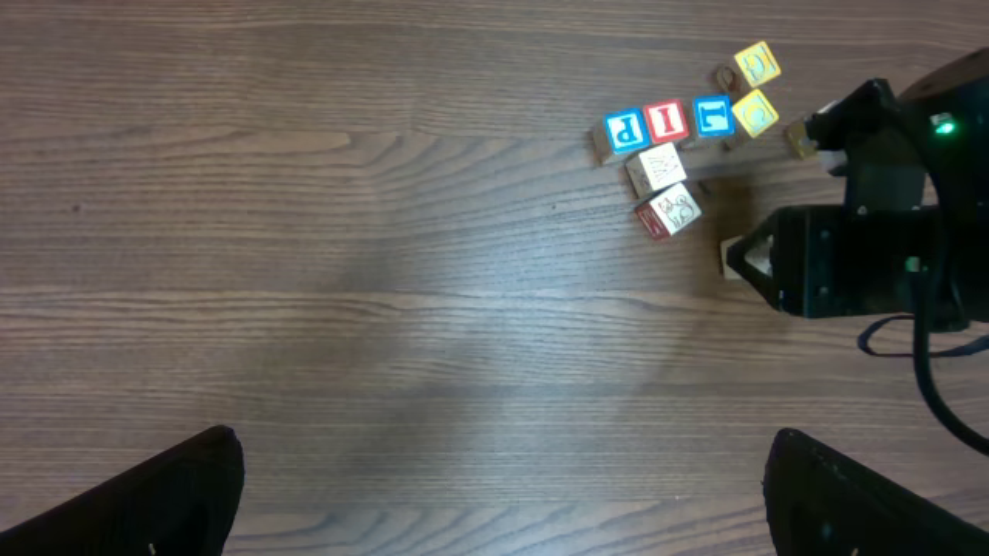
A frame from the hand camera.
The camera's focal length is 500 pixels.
Q: If this image were displayed normally, would the yellow cube seen at <757, 62> show up on the right or left half?
[A] right
[B] left
A: A
Q: From the middle of the image, which direction, right or left, should a sideways sweep go so that it reaches the border having never met the block seen at <654, 167>?
[A] right
[B] left
A: B
Q: Would the horizontal pixel coordinate of the centre be larger than that of the yellow cube seen at <757, 62>?
[A] no
[B] yes
A: A
